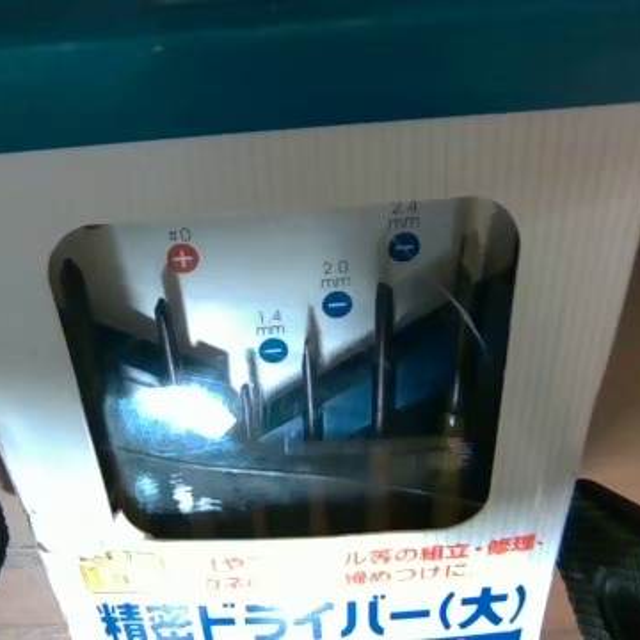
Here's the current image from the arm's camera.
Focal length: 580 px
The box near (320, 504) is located 2 cm from the end effector's fingertips.
